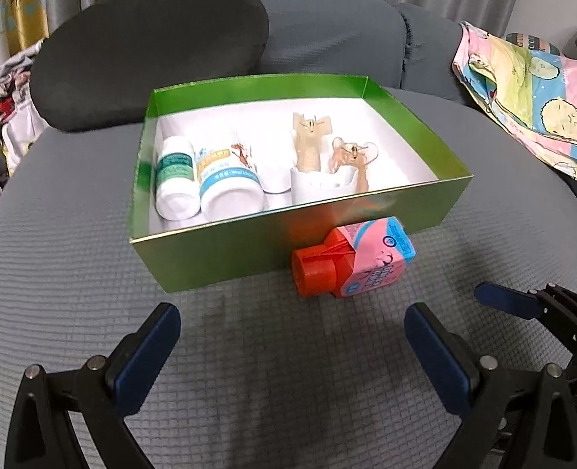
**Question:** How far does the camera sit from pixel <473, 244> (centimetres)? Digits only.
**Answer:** 24.1

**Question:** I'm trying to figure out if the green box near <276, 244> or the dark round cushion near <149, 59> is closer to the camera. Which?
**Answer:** green box

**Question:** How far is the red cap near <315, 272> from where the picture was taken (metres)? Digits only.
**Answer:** 0.168

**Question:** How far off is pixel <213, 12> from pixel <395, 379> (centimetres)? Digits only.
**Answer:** 46.4

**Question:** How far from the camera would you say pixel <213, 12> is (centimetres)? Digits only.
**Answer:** 27.2

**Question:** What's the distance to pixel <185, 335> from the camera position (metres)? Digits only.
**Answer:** 0.168

